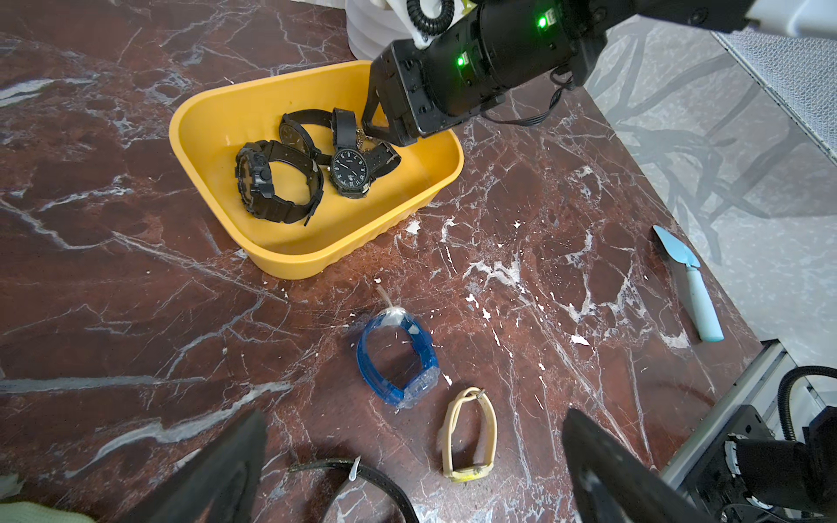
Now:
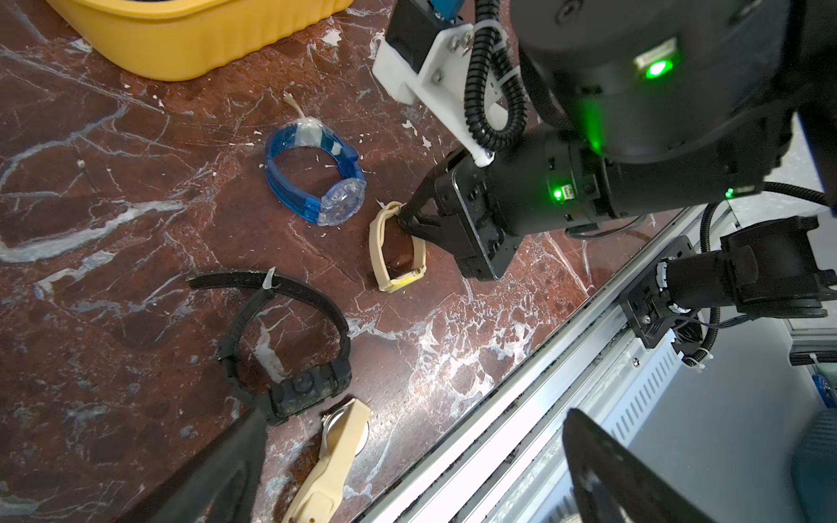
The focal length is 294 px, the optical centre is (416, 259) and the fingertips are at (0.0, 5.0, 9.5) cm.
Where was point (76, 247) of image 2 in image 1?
[209, 428]
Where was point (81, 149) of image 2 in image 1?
[227, 338]
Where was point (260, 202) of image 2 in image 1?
[349, 379]
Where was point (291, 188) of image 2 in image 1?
[374, 367]
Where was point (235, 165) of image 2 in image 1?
[333, 345]
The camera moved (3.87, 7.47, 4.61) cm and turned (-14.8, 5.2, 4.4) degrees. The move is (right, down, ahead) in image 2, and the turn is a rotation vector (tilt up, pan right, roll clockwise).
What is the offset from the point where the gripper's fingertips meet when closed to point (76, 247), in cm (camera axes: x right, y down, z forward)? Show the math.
In image 1: (209, 428)
Lens distortion: small
Corrected for the turn = (209, 428) rotated by (14.8, -5.2, -4.4) degrees = (204, 360)
Parallax in x = 204 − 76 = 128 px
Pixels from centre = 204 − 416 = -212 px
Depth = (focal length × move right − pixels from centre × move ahead) / parallax = (294 × 3.87 − (-212) × 4.61) / 128 = (1137.78 − (-977.32)) / 128 = 2115.1 / 128 = 16.5 cm
Right of the camera = (x − centre x) × depth / focal length = (76 − 416) × 16.5 / 294 = -19.1 cm
Down from the camera = (y − centre y) × depth / focal length = (247 − 259) × 16.5 / 294 = -0.7 cm
From the fingertips = (right, down, depth) − fingertips = (-19.1, -0.7, 16.5) − (0.0, 5.0, 9.5) = (-19.1, -5.7, 7.0) cm
Between the fingers? no
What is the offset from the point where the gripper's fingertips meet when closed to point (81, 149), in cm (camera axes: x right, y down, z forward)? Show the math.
In image 1: (227, 338)
Lens distortion: small, but non-square pixels can throw off triangulation
Depth ≈ 18.0 cm
Right of the camera ≈ -20.7 cm
Down from the camera ≈ -6.4 cm
From the fingertips = (right, down, depth) − fingertips = (-20.7, -6.4, 18.0) − (0.0, 5.0, 9.5) = (-20.7, -11.4, 8.5) cm
Between the fingers? no
